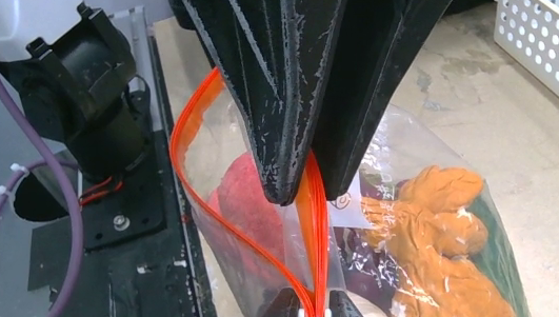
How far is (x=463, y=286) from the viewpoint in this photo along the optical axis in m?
0.196

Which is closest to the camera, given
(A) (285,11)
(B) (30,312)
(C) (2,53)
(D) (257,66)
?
(A) (285,11)

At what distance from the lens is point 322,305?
0.116 m

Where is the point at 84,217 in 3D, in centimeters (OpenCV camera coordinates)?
(-17.1, 5.3, 41.8)

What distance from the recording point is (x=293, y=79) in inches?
4.35

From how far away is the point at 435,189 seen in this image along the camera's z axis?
0.745 feet

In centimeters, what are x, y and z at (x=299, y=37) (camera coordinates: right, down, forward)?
(0.5, -2.7, 10.3)

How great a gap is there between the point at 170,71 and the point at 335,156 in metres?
0.468

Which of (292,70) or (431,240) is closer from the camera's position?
(292,70)

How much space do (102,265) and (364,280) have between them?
0.885 feet

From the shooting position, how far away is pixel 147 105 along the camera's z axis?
506 mm

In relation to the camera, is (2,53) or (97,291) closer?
(2,53)

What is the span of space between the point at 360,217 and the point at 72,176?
0.345 meters

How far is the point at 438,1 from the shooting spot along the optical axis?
0.371ft

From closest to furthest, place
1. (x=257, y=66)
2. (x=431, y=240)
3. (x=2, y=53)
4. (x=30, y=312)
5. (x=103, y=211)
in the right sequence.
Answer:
(x=257, y=66) < (x=431, y=240) < (x=2, y=53) < (x=30, y=312) < (x=103, y=211)

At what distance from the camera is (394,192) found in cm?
21.8

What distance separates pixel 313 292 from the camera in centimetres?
12.2

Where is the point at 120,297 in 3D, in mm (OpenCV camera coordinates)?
(-123, 108, 361)

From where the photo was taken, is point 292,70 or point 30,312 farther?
point 30,312

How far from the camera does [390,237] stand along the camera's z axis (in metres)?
0.199

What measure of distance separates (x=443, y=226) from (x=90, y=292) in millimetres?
285

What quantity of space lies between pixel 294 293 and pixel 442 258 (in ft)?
0.339

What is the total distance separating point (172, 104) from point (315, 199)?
41.2 centimetres
